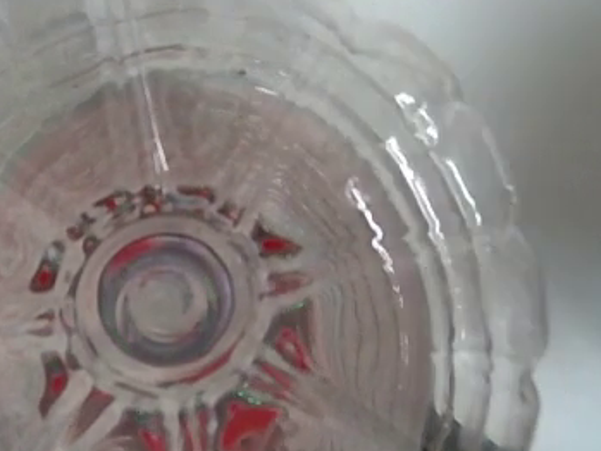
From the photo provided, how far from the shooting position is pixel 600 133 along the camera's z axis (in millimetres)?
133

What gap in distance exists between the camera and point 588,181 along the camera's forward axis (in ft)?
0.47

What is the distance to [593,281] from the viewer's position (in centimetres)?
15.7

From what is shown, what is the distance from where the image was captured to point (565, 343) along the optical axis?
180mm

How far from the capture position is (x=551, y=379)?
0.641ft

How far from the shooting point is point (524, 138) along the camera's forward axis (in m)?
0.15

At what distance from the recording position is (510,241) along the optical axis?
0.18 meters

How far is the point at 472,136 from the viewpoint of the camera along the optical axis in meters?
0.17
